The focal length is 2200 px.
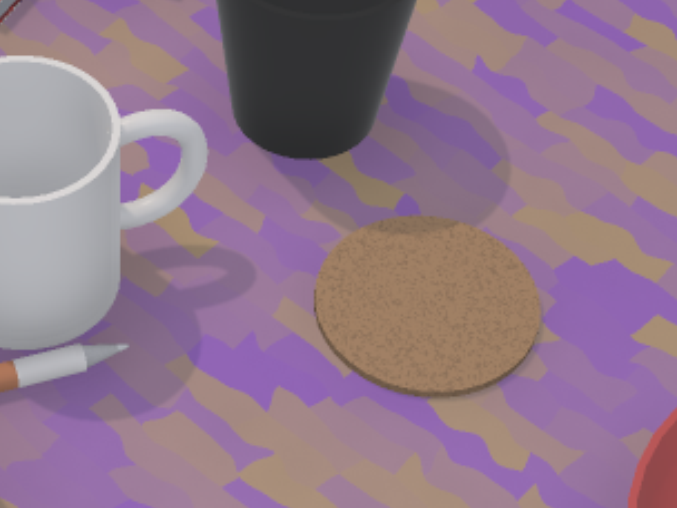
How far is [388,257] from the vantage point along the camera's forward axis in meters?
0.863

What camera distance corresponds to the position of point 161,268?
0.856m

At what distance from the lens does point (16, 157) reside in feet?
2.774

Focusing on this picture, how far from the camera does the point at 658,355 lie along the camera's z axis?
2.779ft
